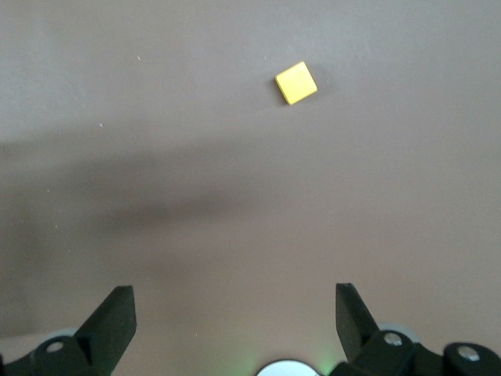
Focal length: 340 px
- the yellow cube at (295,82) separation from fingertips (mm): 435
